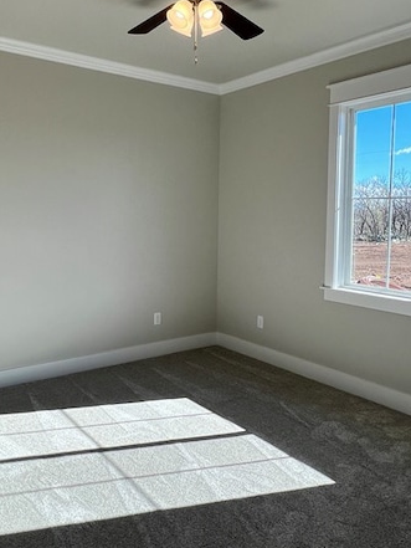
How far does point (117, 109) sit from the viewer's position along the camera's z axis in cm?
432

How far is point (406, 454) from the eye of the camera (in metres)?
3.01

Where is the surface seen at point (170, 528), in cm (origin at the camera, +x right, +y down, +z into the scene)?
(-16, 115, 230)

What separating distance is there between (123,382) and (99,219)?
4.64 feet

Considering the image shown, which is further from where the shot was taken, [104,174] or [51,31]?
[104,174]

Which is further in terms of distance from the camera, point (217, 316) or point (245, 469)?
point (217, 316)

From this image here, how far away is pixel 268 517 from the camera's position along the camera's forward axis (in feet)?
7.85

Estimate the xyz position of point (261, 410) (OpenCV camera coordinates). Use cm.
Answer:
(39, 96, 360)

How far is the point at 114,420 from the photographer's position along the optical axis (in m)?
3.40

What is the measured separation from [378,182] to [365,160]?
0.21 metres

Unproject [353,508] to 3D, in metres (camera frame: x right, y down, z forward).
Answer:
(0.71, 1.13, 2.47)

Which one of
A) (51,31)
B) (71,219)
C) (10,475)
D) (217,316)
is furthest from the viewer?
(217,316)

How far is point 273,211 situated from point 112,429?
2.35m

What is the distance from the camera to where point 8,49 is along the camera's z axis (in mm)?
3672

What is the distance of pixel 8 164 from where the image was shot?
3.80 m

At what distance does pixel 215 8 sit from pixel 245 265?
2826 mm

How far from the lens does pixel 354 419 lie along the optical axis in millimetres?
3473

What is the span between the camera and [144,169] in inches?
179

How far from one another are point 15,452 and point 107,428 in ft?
1.94

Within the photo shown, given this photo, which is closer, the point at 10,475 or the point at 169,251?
the point at 10,475

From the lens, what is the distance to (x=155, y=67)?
430 centimetres

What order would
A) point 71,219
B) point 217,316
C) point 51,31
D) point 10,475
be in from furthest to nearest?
point 217,316
point 71,219
point 51,31
point 10,475

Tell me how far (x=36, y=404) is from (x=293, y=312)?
2.23 meters
